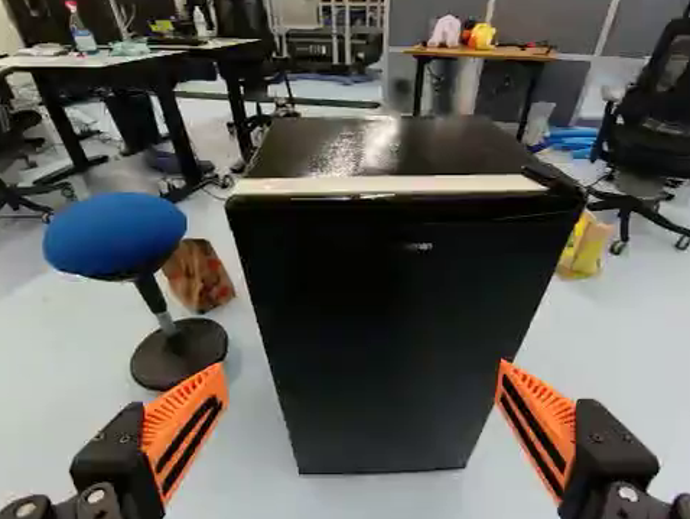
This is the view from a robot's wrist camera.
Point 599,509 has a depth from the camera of 0.1 m.
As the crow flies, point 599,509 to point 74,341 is 1.7 m.
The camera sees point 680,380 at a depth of 1.1 m.
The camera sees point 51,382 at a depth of 1.2 m.
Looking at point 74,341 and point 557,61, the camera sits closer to point 74,341.
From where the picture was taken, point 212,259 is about 1.3 m away.
